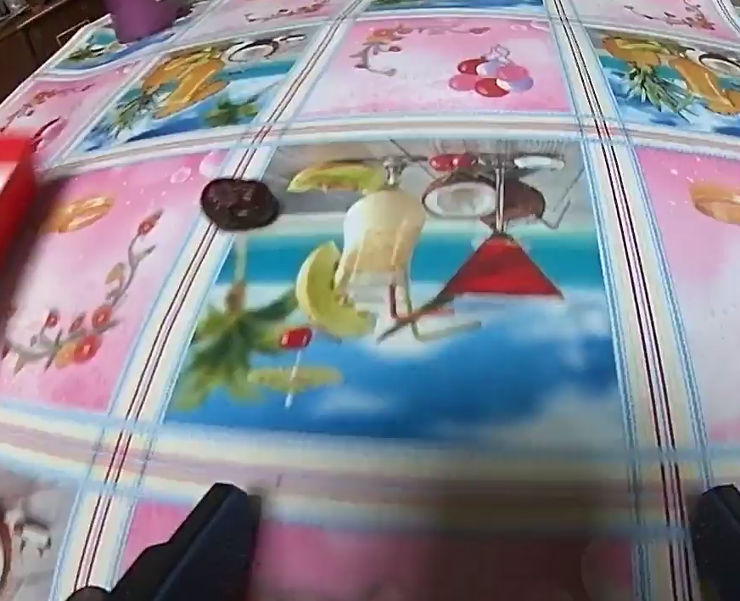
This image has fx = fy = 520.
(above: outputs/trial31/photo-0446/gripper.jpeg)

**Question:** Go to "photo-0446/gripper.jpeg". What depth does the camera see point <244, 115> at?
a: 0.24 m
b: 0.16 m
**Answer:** a: 0.24 m

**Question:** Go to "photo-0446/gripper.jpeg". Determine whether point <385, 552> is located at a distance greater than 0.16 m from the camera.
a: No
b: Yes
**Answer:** a: No

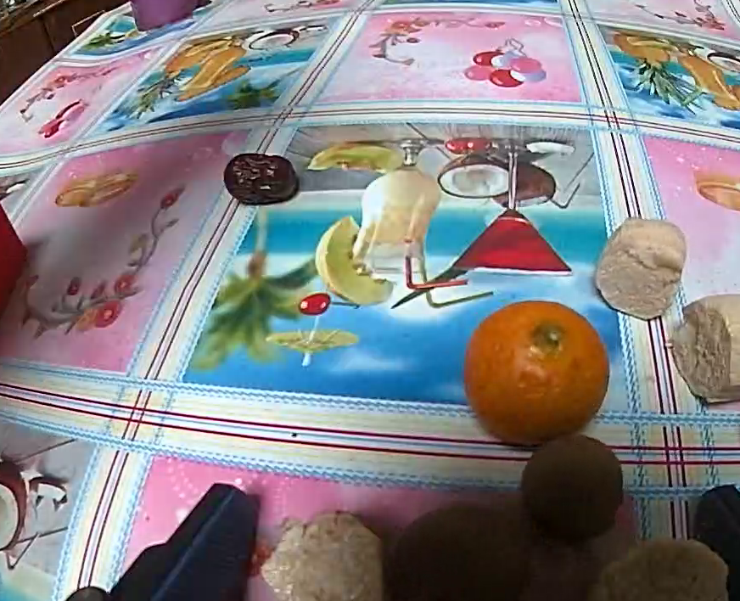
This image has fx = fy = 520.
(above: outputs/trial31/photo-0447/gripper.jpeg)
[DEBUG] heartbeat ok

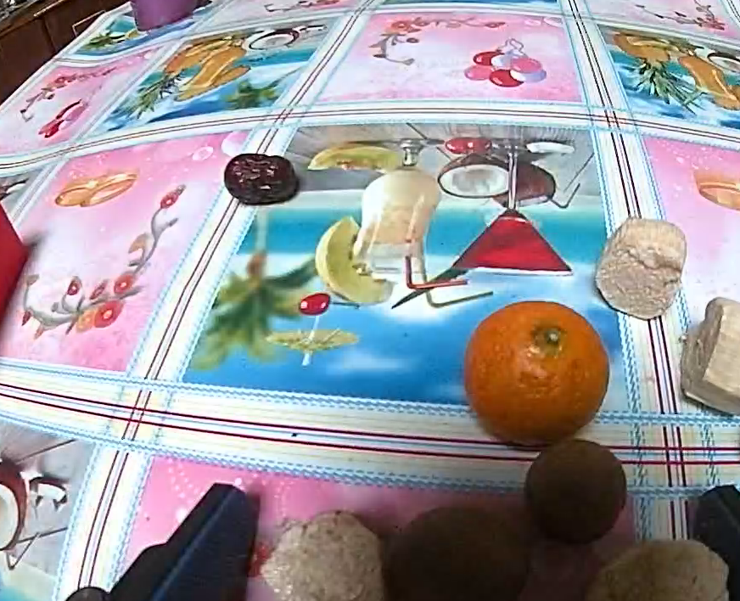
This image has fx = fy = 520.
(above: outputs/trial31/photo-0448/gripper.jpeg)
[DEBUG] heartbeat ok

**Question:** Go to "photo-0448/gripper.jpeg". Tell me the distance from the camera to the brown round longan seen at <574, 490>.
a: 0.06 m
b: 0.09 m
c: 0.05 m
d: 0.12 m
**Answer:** b: 0.09 m

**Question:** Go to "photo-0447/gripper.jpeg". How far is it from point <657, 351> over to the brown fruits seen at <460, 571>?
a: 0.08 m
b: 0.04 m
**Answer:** a: 0.08 m

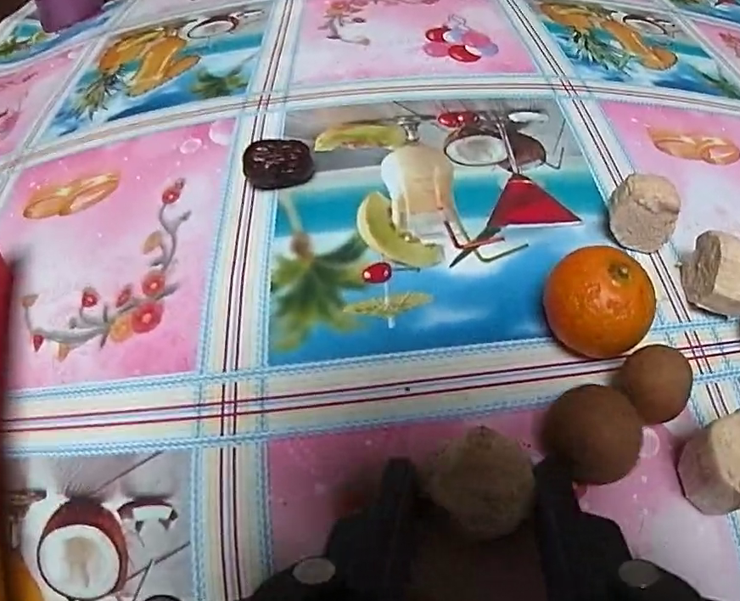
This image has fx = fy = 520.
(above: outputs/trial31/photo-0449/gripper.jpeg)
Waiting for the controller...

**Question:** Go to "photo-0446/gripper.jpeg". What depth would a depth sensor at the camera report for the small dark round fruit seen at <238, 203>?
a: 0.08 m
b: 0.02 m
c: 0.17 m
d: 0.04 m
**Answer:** c: 0.17 m

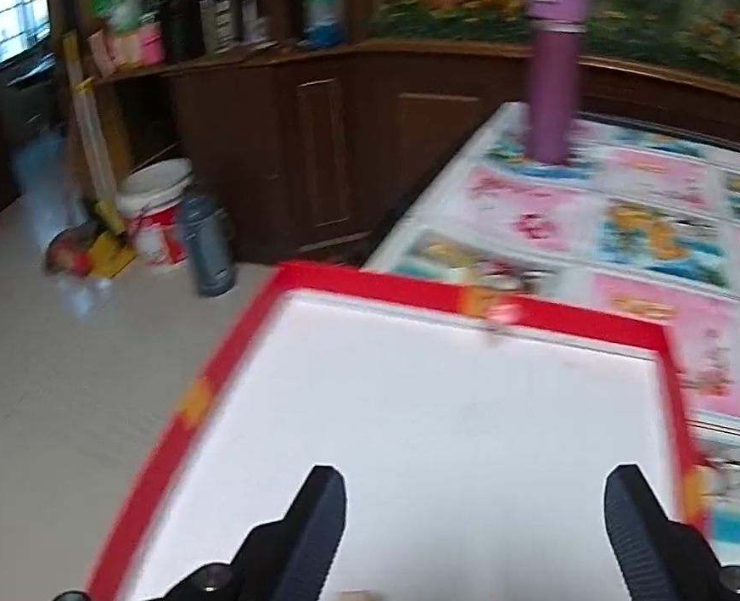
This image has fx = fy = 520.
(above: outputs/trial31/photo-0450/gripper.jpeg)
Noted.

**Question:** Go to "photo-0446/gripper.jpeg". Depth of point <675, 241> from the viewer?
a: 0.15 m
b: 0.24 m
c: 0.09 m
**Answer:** a: 0.15 m

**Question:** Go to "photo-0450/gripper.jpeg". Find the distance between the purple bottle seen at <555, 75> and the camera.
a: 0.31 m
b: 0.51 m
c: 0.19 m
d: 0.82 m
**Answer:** b: 0.51 m

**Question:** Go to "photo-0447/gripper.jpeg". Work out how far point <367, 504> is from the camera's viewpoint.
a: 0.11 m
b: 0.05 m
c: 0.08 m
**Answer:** a: 0.11 m

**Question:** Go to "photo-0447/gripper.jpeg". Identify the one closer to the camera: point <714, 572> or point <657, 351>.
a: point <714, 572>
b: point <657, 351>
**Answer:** a: point <714, 572>

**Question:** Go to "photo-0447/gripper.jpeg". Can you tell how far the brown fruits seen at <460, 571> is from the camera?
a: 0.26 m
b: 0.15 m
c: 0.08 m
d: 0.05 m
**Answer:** c: 0.08 m

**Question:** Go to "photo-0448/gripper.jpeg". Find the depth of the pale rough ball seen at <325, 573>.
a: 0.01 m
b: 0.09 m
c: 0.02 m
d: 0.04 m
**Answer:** b: 0.09 m

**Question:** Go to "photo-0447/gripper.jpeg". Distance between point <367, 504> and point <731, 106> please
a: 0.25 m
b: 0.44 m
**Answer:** a: 0.25 m

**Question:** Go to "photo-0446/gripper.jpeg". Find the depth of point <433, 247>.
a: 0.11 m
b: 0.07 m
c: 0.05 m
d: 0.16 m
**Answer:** d: 0.16 m

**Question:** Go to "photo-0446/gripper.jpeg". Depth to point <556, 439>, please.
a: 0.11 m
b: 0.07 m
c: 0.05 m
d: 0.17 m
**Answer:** a: 0.11 m

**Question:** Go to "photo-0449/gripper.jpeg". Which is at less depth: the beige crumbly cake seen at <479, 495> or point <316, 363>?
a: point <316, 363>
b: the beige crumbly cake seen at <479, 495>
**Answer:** b: the beige crumbly cake seen at <479, 495>

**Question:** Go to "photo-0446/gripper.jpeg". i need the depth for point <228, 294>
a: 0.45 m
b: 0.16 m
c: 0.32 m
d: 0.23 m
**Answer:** b: 0.16 m

